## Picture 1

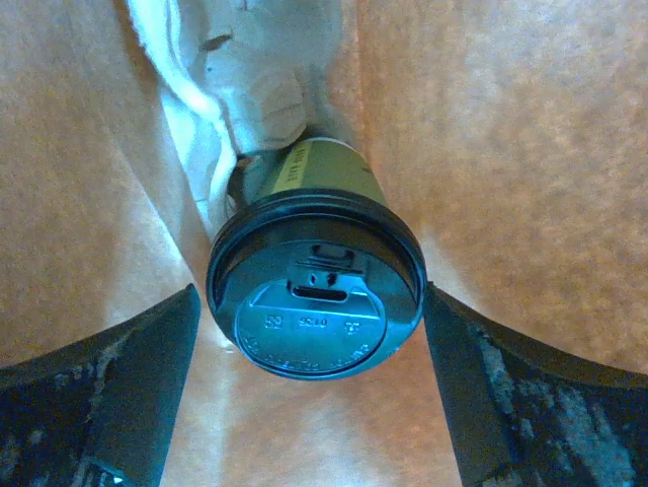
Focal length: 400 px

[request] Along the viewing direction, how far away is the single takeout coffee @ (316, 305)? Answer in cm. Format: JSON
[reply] {"answer_cm": 12.9}
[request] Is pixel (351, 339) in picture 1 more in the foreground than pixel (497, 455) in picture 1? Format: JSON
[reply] {"answer": false}
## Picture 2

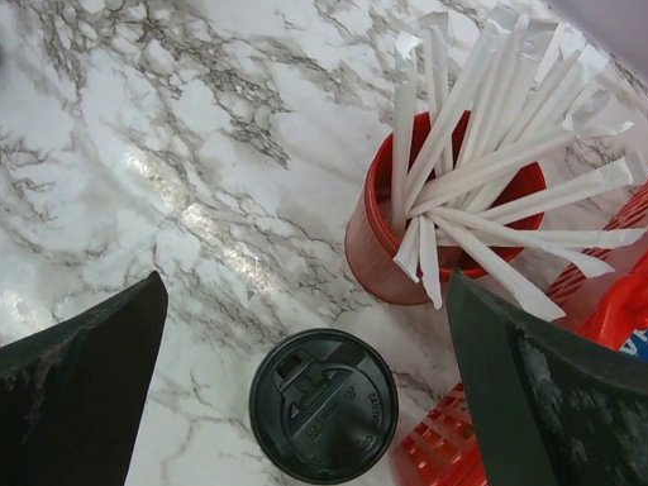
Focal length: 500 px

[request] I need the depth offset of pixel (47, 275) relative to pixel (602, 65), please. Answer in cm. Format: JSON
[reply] {"answer_cm": 16.1}
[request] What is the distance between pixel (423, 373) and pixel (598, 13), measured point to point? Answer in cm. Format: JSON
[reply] {"answer_cm": 39.8}
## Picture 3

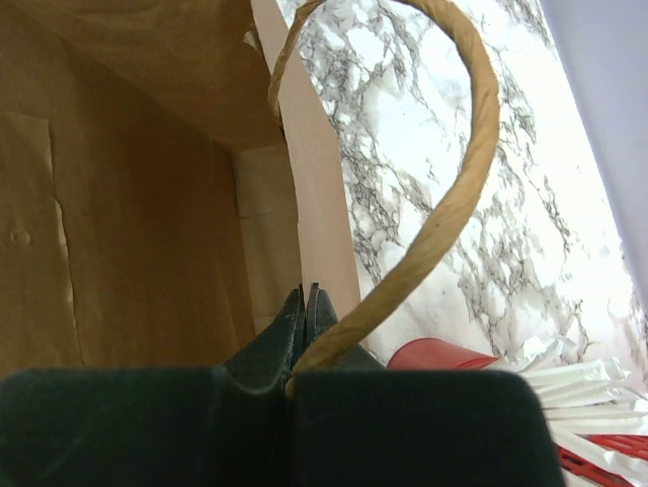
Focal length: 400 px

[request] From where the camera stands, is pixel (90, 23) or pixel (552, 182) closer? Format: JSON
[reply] {"answer": "pixel (90, 23)"}
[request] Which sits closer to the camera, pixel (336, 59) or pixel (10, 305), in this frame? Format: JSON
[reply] {"answer": "pixel (10, 305)"}
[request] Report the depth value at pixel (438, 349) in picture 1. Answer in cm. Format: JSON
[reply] {"answer_cm": 13.2}
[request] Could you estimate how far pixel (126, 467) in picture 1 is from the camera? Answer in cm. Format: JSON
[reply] {"answer_cm": 9.4}
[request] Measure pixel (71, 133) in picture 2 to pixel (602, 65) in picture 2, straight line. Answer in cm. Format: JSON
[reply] {"answer_cm": 42.1}
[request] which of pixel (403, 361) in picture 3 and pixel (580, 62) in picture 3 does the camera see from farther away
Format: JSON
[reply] {"answer": "pixel (580, 62) in picture 3"}
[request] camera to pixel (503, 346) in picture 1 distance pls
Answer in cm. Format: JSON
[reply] {"answer_cm": 8.8}
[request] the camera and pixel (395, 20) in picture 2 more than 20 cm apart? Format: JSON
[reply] {"answer": true}
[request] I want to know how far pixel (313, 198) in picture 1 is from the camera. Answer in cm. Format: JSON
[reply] {"answer_cm": 13.0}
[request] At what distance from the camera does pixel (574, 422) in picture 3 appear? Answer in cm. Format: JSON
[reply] {"answer_cm": 29.7}
